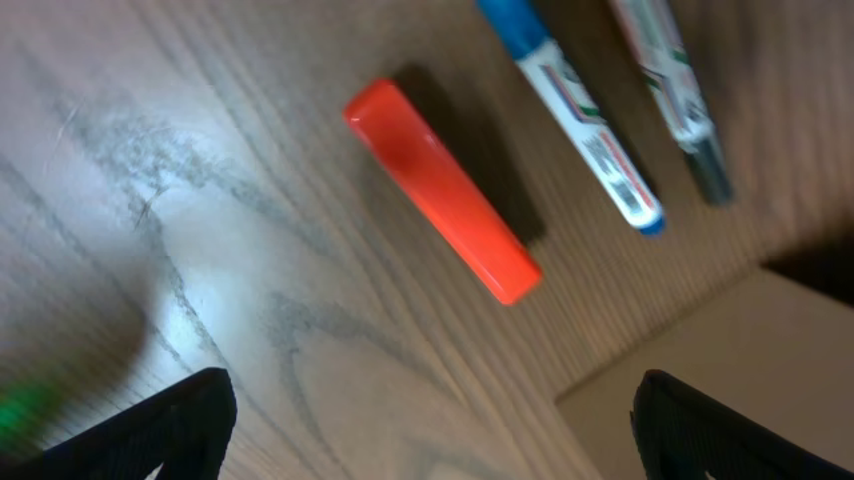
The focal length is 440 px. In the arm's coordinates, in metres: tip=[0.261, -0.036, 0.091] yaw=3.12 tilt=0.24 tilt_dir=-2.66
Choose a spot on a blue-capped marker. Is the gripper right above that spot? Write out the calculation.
Blue-capped marker: pixel (535, 51)
Going straight down, the gripper lands at: (378, 238)
Error right in the image ≈ 0.059 m
Error up in the image ≈ 0.076 m
Image right, in the arm's axes = (cos(yaw), sin(yaw)) = (cos(3.12), sin(3.12)) = (-1.000, 0.022)
Image up, in the arm's axes = (-sin(yaw), cos(yaw)) = (-0.022, -1.000)
Move = error right × image right + error up × image up = 0.059 × (-1.000, 0.022) + 0.076 × (-0.022, -1.000) = (-0.061, -0.075) m
Target = tip + move = (0.261, -0.036) + (-0.061, -0.075) = (0.200, -0.111) m
Distance to move = √((-0.061)² + (-0.075)²) = 0.097 m
Lined up (within 0.02 m)? 0.097 ≥ 0.02, so no
